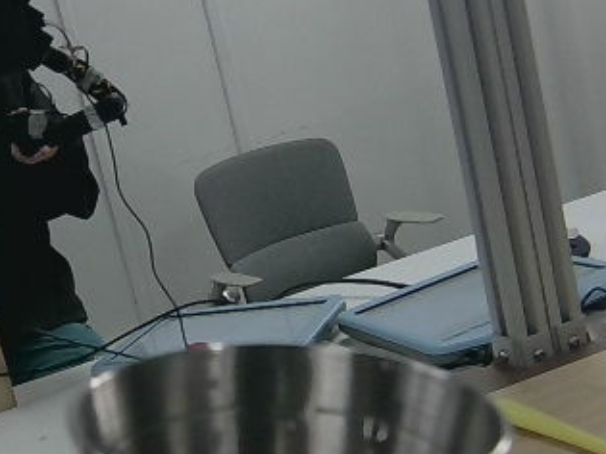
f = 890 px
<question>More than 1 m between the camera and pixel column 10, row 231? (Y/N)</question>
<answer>Y</answer>
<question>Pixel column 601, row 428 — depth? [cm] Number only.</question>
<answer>55.1</answer>
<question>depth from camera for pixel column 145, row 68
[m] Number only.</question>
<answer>2.504</answer>
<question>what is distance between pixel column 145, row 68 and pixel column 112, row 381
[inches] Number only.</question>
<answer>91.6</answer>
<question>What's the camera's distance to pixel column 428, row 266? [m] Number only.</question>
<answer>1.382</answer>
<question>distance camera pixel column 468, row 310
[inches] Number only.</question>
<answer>42.6</answer>
